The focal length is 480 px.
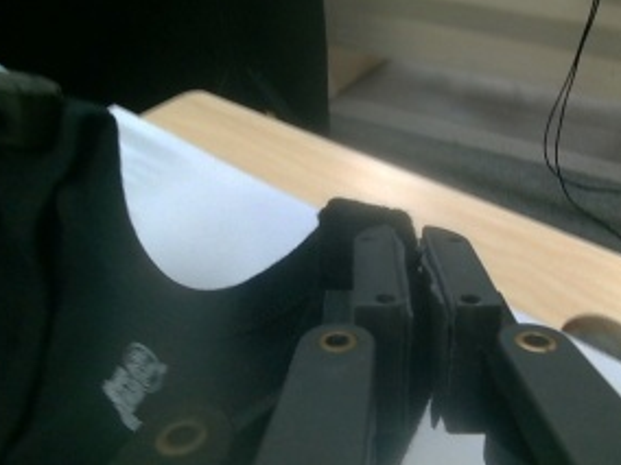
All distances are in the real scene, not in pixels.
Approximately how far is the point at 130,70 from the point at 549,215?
1.210 metres

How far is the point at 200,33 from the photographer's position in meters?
1.445

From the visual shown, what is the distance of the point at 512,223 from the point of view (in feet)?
1.196

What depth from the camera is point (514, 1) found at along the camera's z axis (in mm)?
1192

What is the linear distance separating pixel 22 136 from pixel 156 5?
129.5 cm

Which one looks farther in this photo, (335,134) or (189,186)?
(335,134)

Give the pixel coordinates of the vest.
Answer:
[66, 346]

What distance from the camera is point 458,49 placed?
1.379 meters

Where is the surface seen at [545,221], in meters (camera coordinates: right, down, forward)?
(0.647, -0.030, 1.243)

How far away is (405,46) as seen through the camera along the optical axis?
4.905ft

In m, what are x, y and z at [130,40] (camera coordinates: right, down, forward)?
(-0.465, -0.502, 1.299)

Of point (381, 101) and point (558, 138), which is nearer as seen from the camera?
point (558, 138)

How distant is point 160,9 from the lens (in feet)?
4.353

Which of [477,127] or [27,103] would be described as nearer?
[27,103]

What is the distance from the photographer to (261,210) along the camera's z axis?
39.4cm

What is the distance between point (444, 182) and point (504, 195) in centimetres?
18.2

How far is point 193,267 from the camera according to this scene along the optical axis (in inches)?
14.13

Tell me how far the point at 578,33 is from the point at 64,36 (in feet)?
4.105
